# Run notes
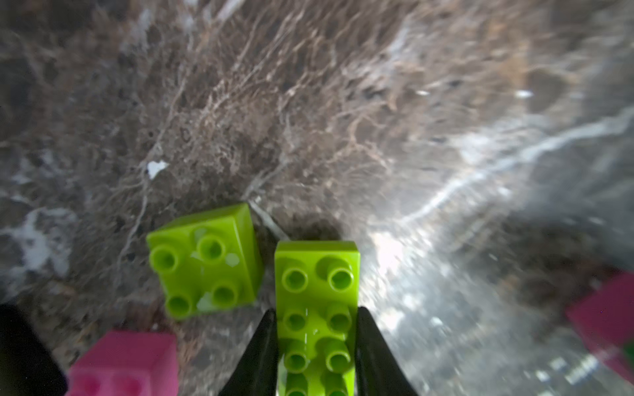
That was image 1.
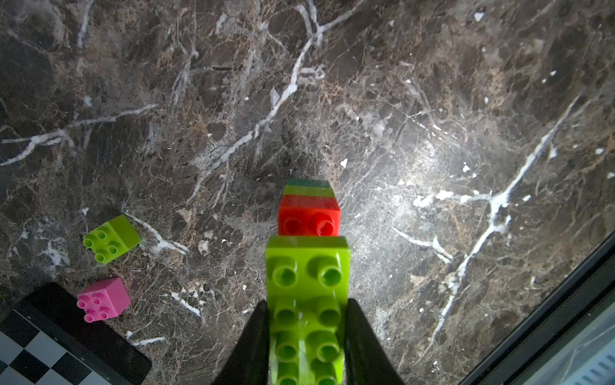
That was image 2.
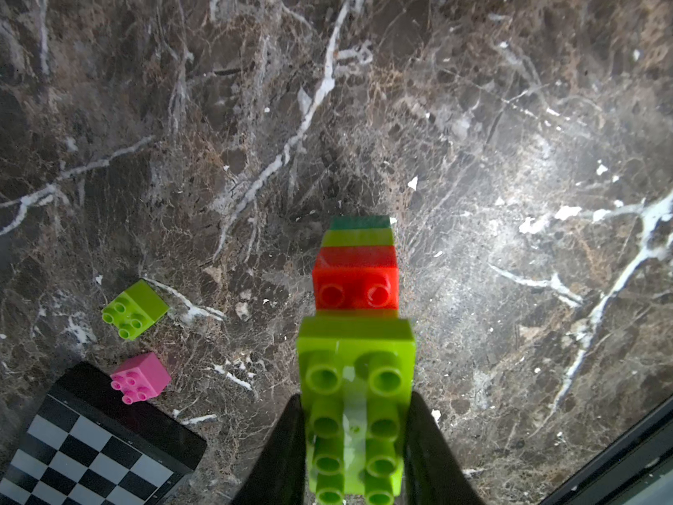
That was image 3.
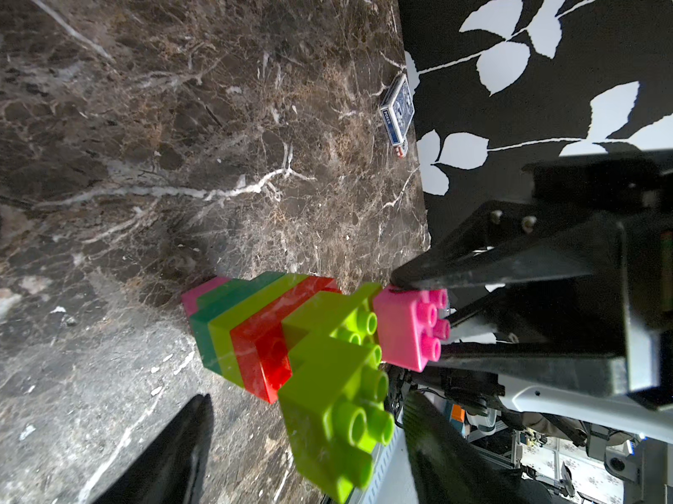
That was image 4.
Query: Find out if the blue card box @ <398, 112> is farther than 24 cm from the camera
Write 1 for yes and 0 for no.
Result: 1
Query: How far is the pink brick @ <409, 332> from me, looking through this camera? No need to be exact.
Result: 13 cm
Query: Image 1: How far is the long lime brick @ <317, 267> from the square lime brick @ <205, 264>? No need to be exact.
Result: 4 cm
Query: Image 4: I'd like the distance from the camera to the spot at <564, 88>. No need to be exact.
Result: 54 cm
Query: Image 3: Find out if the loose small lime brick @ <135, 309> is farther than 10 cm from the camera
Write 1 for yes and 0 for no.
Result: 1
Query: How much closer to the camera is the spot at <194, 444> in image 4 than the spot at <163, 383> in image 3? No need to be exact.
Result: 19 cm
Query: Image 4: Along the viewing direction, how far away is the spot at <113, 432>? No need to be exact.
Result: 15 cm
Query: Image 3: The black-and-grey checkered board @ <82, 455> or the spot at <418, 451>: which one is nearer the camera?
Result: the spot at <418, 451>
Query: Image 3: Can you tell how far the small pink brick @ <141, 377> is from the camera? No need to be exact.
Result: 25 cm
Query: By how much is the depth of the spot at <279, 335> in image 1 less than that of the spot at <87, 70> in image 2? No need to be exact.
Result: 10 cm
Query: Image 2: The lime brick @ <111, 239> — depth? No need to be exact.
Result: 20 cm
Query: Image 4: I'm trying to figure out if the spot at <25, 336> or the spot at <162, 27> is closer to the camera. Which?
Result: the spot at <25, 336>
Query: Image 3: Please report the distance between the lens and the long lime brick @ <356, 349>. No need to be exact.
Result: 7 cm
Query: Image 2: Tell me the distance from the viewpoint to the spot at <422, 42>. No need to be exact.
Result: 18 cm
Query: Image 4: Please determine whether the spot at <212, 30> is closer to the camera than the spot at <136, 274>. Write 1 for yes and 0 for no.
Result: 0
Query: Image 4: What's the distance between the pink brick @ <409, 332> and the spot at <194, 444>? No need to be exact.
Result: 9 cm
